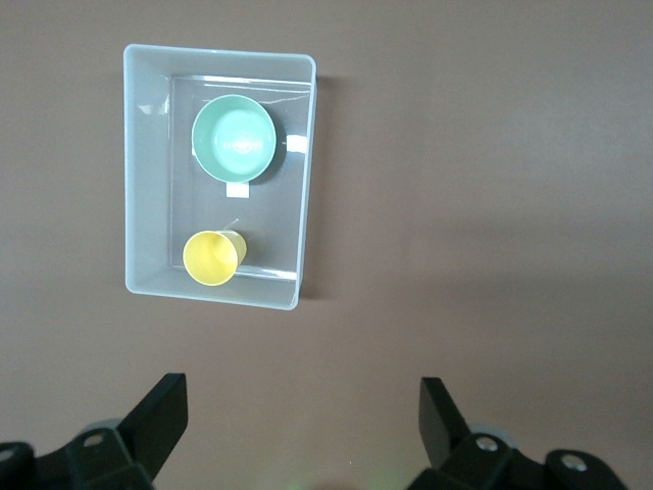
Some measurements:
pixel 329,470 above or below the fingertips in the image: Below
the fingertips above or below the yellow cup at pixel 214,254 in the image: Below
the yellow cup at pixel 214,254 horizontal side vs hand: Left
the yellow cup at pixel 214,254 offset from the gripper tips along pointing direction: 0.414 meters
